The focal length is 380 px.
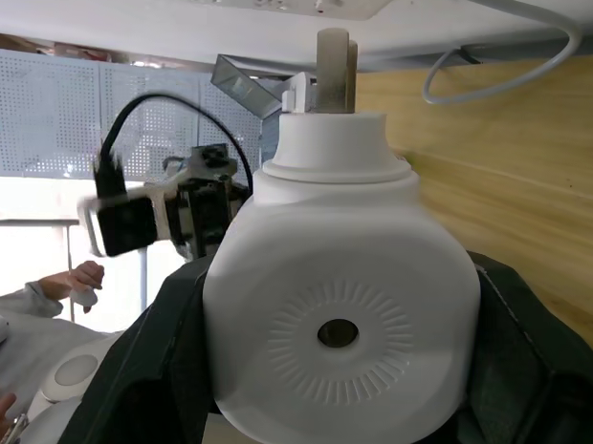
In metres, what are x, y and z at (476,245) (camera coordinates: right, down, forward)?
(0.194, 0.026, 0.397)

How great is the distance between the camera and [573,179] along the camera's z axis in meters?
0.30

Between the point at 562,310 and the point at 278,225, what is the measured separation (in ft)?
1.10

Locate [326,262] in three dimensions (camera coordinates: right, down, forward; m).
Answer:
(0.006, 0.008, 0.069)

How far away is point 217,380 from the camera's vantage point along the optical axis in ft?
0.26

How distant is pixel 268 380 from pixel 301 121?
0.05 metres

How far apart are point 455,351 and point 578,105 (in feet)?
1.03

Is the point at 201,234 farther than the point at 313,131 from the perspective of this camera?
Yes

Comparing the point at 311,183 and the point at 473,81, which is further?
the point at 473,81

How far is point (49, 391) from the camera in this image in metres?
0.34

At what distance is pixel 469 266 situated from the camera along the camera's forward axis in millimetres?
72

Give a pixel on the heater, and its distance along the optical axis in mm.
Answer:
(337, 327), 78 mm

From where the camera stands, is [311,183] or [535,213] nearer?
[311,183]

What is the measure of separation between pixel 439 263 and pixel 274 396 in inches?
1.74

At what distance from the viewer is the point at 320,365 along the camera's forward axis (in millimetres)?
78

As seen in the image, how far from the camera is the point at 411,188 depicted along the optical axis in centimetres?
7.4

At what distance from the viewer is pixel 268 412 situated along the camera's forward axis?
7.9 centimetres

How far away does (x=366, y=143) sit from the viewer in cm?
7.1
